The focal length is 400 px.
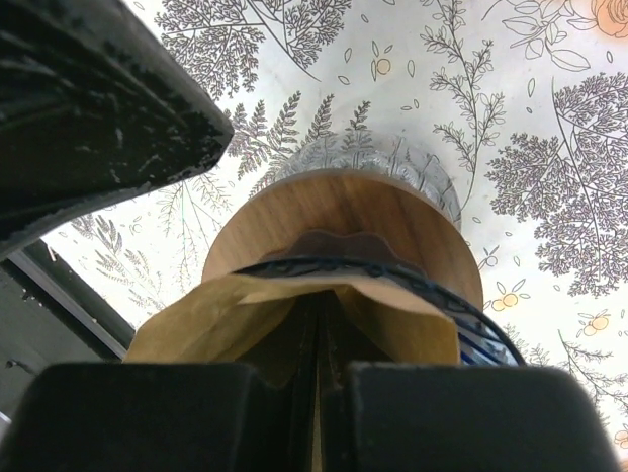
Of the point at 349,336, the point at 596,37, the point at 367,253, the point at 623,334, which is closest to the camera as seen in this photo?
the point at 349,336

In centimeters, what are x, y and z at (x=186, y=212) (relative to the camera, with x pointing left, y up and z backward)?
(8.0, 1.5, -24.9)

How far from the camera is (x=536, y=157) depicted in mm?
215

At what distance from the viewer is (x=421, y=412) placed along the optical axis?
31 millimetres

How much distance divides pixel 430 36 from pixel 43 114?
0.20 metres

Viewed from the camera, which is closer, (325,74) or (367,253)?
(367,253)

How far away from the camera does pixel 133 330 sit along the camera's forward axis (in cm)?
29.3

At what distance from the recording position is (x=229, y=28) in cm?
20.5

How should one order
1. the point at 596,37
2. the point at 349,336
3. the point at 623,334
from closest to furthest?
the point at 349,336 → the point at 596,37 → the point at 623,334

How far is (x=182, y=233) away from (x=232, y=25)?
126 millimetres

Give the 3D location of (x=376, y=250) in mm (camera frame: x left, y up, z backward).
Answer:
(-18, -4, -116)

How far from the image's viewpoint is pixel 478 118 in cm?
21.0

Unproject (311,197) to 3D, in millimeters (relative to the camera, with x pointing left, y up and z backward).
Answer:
(1, 12, -119)

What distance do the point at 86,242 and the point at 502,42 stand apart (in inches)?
10.83

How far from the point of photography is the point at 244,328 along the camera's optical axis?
0.312 ft

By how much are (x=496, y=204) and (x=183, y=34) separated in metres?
0.20

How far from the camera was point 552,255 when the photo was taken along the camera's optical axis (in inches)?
9.28

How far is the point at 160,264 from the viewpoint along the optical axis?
266mm

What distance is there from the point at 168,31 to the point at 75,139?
19.5 cm

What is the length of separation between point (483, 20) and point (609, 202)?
12.4cm

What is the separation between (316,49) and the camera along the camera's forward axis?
8.07 inches

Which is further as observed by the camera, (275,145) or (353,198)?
(275,145)

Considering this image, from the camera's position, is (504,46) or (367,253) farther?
(504,46)
